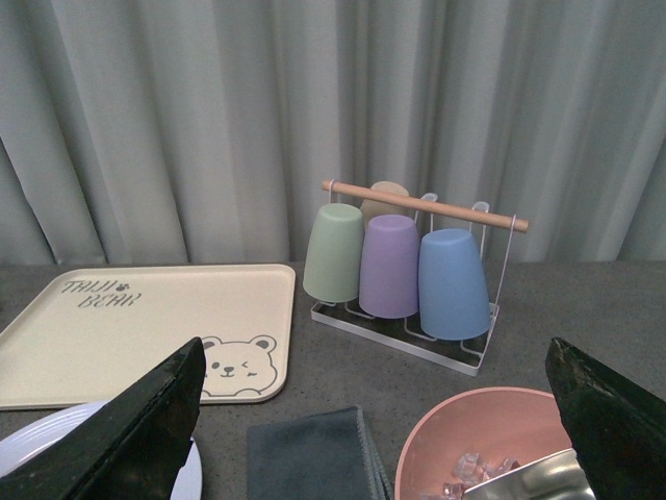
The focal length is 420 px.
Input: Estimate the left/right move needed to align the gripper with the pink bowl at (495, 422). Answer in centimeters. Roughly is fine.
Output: 13 cm to the right
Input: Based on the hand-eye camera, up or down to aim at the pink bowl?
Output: down
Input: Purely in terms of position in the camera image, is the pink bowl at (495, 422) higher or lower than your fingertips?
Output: lower
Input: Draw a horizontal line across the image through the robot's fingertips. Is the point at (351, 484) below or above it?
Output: below
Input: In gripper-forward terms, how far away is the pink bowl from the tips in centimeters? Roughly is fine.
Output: 16 cm
